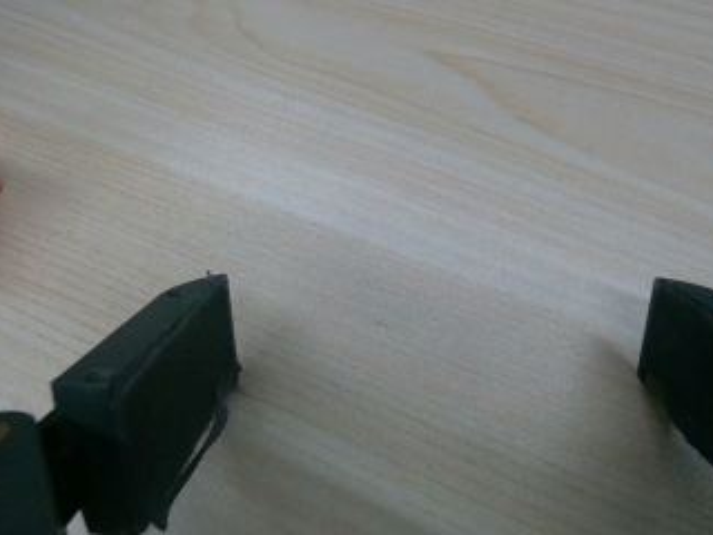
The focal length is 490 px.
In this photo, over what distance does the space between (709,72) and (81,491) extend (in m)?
0.182

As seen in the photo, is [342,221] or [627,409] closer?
[627,409]

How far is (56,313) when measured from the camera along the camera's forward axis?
11.3 cm

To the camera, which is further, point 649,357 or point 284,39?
point 284,39

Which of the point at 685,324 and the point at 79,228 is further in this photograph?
the point at 79,228

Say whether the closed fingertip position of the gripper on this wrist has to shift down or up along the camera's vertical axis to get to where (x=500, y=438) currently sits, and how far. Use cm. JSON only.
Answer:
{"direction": "down", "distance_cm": 2.5}

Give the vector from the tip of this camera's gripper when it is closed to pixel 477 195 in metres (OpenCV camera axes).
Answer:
(0.013, -0.027, 0.010)

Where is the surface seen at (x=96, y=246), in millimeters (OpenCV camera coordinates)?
(-62, -5, 121)

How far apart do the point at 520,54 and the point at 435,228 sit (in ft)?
0.229

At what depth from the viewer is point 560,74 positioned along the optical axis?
0.460ft

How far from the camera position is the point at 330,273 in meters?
0.114

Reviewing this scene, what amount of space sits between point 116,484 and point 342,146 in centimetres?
9.5

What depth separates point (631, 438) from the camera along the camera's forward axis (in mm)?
92

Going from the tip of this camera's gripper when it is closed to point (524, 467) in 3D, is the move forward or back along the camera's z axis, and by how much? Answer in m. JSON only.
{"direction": "back", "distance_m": 0.020}

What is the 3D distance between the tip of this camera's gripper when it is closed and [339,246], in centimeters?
2.6

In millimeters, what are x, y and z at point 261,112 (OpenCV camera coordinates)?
(-27, -44, 140)

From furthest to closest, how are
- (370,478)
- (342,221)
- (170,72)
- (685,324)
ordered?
(170,72) → (342,221) → (370,478) → (685,324)

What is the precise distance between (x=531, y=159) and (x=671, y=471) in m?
0.079

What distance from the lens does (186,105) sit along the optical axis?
0.143m

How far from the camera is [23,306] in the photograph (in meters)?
0.115

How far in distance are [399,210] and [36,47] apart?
130 mm

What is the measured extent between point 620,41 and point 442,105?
0.064 m

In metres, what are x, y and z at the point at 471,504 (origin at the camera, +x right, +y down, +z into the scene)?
(0.022, 0.044, 0.088)

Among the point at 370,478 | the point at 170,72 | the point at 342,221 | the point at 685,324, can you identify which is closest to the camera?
the point at 685,324

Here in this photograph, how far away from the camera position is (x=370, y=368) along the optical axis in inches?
4.03

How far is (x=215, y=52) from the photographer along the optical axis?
154 mm

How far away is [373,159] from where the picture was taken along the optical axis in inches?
5.08
